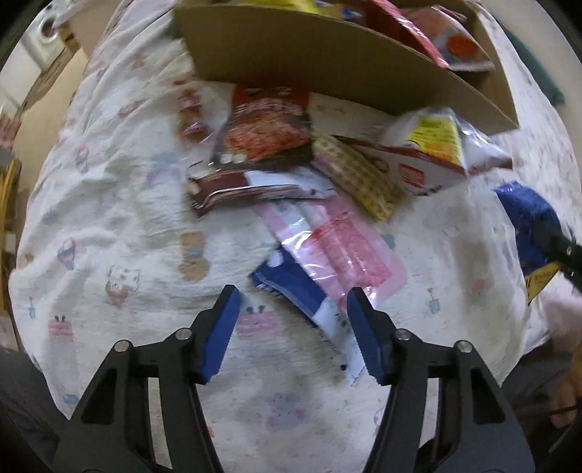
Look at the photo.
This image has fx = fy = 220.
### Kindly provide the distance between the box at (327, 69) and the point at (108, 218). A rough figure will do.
Roughly 0.19 m.

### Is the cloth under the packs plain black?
No, the cloth is a pale one with a colourful printed pattern.

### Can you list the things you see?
I see a cardboard box, several shiny wrapped packs, a patterned cloth, my black gripper fingers and part of another black gripper.

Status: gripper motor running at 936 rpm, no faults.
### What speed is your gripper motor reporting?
My gripper motor is reporting 936 rpm.

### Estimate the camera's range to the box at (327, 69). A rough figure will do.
Roughly 0.13 m.

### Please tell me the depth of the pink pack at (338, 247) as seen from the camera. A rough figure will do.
Roughly 0.14 m.

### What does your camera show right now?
My gripper is over a cloth-covered surface scattered with colourful wrapped packs, with an open box holding more of them and another gripper at the right holding a blue pack.

